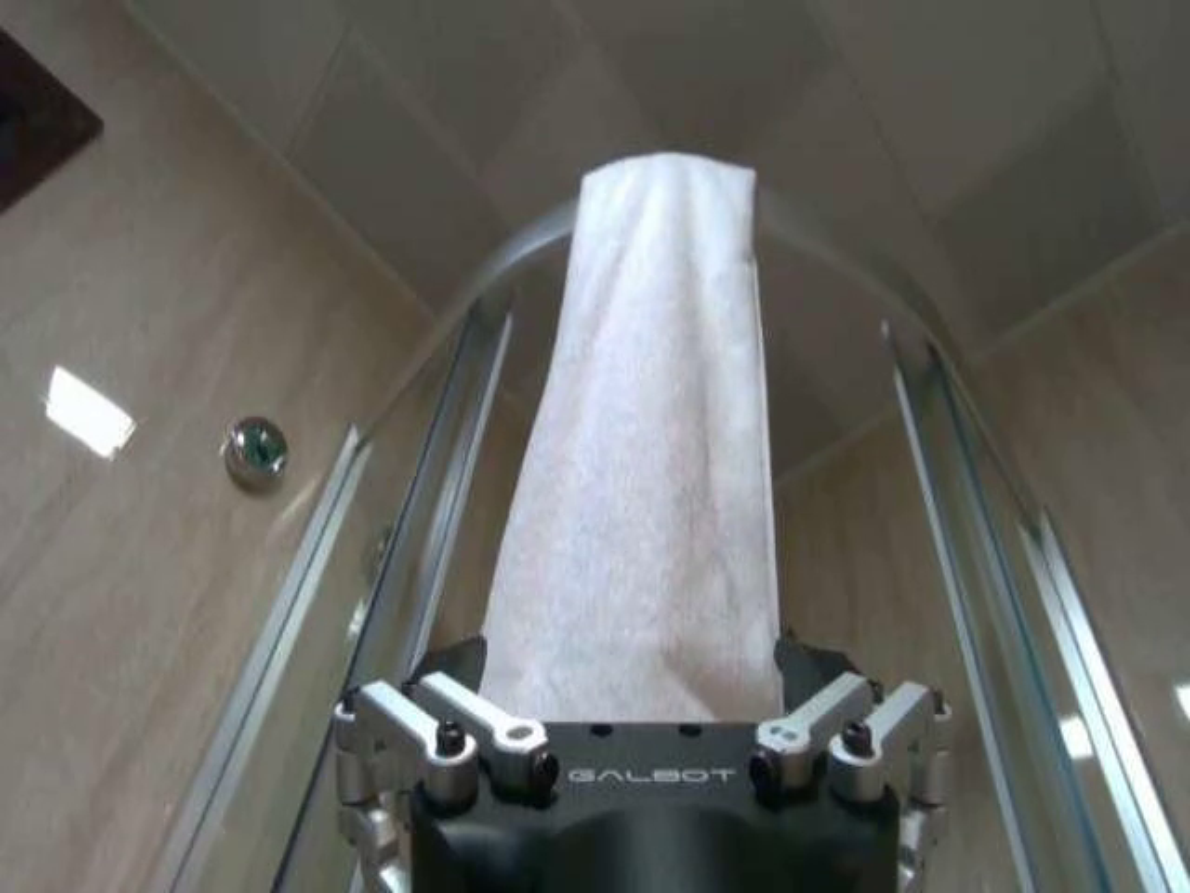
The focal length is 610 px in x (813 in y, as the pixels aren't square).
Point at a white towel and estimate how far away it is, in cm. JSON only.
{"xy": [634, 603], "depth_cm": 34.3}
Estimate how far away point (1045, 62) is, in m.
0.933
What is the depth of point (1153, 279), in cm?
101.8
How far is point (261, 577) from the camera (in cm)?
92.3
